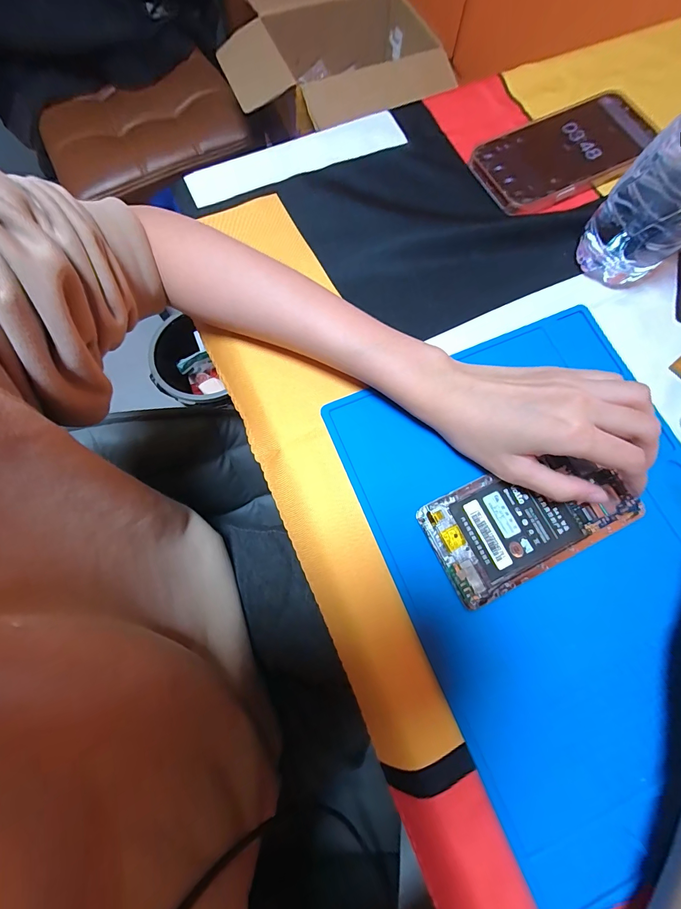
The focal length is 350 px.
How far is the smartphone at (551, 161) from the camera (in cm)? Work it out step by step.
Opposite edges: (485, 189), (644, 117)
True span across the view ≈ 15.7 cm
Span in the image = √((644 − 485)² + (189 − 117)²) = 175 px
Distance from the camera = focal length × true span ÷ span in the image = 350 × 15.7 ÷ 175 = 31.4 cm
